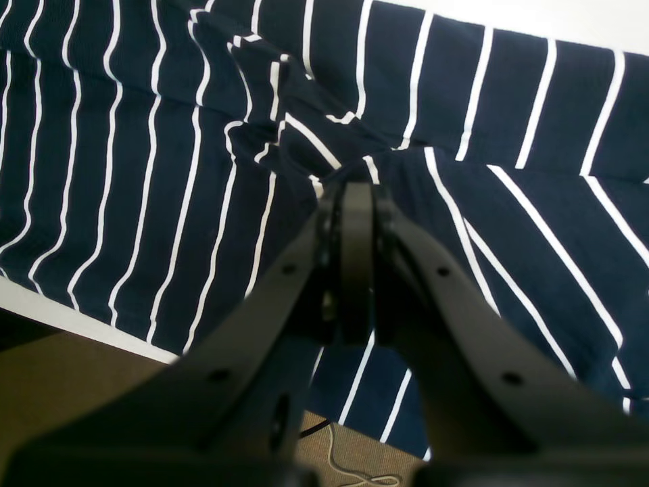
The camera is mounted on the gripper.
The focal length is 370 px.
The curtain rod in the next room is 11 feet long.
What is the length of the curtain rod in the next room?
11 feet
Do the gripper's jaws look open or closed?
The gripper looks closed, with its jaws together.
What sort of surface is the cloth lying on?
A flat white surface
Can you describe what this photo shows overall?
A dark navy cloth with white stripes lies rumpled across a white surface and hangs past its edge. A black gripper reaches in from the bottom of the view, over the cloth. Below the edge there is a brown area with a thin cord on it.
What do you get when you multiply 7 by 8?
Multiplying 7 by 8 gives 56.
In three-dimensional space, how far apart are the fabric seen at column 537, row 222 and the surface at column 470, row 438 (cm)? Number only.
12
